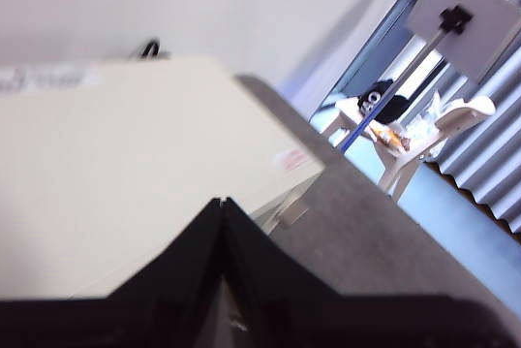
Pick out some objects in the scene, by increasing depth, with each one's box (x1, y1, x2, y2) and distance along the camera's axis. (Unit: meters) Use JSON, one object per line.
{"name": "metal pole stand", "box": [341, 5, 473, 153], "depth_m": 1.160}
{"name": "white plastic chair", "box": [322, 96, 496, 202], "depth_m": 1.719}
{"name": "clear plastic bag", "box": [406, 92, 445, 159], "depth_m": 1.943}

